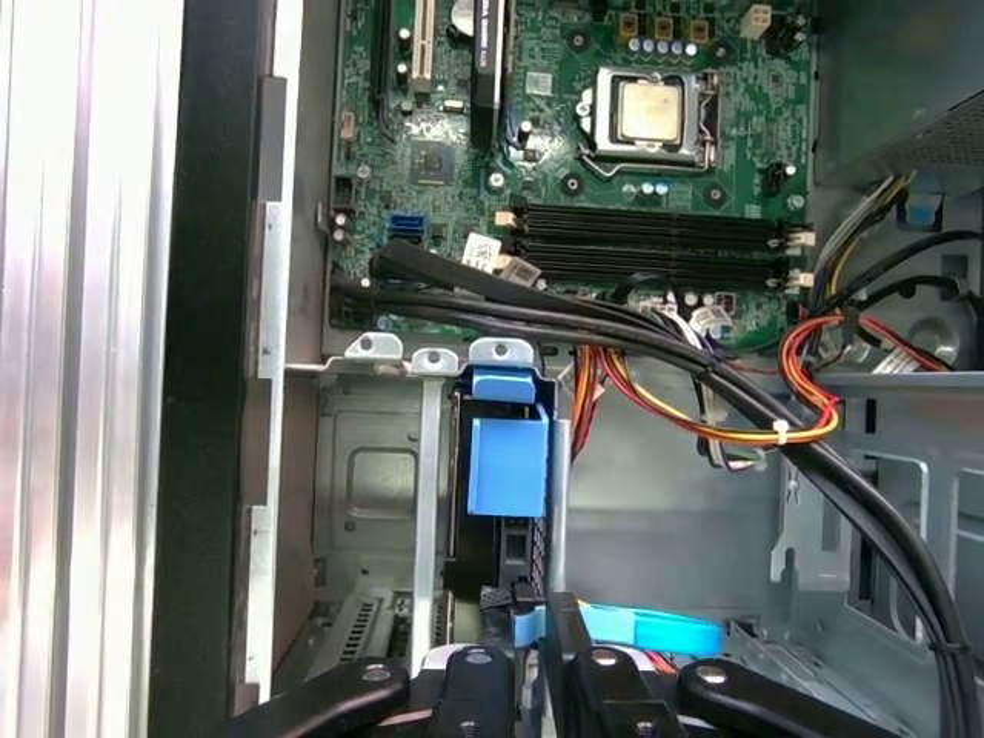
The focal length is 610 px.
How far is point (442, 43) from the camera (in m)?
0.31
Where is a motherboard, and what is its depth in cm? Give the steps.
Pixel: (572, 146)
Edges: (334, 169), (808, 174)
Apparent size = √((808 - 334)² + (174 - 169)²) = 474 px
Actual size ≈ 24.7 cm
Depth = focal length · actual size / apparent size = 610 · 24.7 / 474 = 31.8 cm
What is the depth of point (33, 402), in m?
0.31
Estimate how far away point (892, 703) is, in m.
0.24
